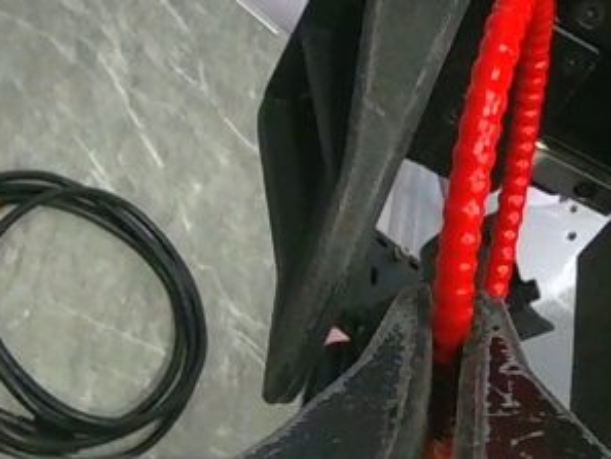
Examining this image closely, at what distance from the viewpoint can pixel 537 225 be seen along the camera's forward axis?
527 mm

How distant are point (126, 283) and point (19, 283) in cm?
6.2

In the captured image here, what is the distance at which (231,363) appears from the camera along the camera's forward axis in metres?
0.561

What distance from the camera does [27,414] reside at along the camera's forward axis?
0.463 meters

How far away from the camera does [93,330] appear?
20.09 inches

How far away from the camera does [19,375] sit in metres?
0.456

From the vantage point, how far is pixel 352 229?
5.90 inches

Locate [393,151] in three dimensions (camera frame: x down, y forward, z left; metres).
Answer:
(-0.013, 0.151, -0.015)

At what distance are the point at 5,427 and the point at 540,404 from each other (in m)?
0.395

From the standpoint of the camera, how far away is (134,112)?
1.966 feet

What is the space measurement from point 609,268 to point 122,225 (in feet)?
1.285

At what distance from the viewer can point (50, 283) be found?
50.6 centimetres

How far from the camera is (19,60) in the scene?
0.559 metres

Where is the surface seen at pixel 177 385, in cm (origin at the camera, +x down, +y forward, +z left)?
(8.6, 52.0, 6.7)

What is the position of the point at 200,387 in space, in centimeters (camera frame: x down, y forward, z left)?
(9.1, 53.8, 5.6)
